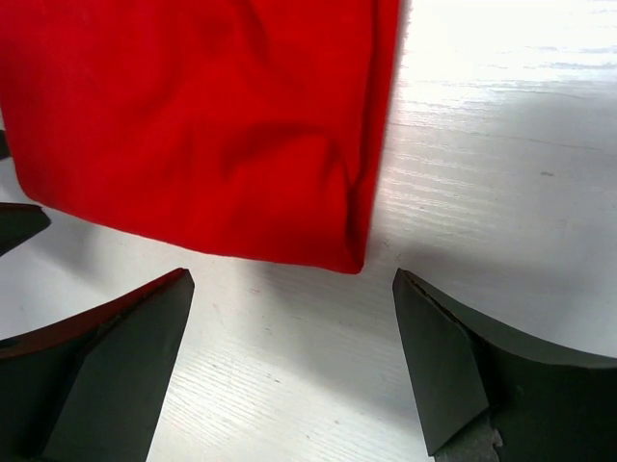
Distance to the point at (29,302) exceeds distance to the point at (190,41) by how much?
=> That's about 16.2 cm.
If you stretched a string from the point at (29,302) straight to the point at (127,57), how long would it be?
=> Around 25.3 cm.
distance camera the point at (311,315)
=> It's roughly 17.7 cm from the lens.
What's the spatial distance between the point at (190,41) and the point at (311,315)?
=> Approximately 13.0 cm.
Find the distance between the point at (27,435) and the point at (397,51).
=> That's roughly 14.0 cm.
Along the viewing direction, how far away is the point at (397,51)?
=> 12.6 cm.
